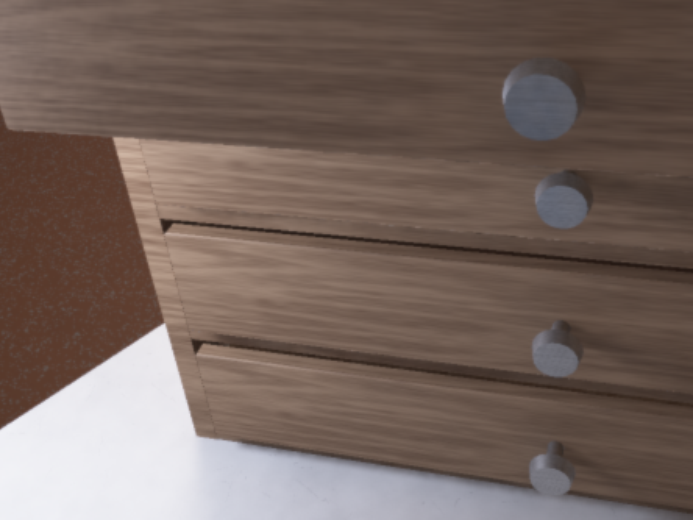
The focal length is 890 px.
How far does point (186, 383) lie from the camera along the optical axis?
63.1 cm

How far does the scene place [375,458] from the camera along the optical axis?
59.8 centimetres

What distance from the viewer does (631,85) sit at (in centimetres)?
30.0

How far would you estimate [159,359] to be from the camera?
738mm

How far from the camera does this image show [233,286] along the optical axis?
54.6cm

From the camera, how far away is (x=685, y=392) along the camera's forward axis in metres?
0.486

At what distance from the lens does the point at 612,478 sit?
542 millimetres

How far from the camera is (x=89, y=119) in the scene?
1.257 ft
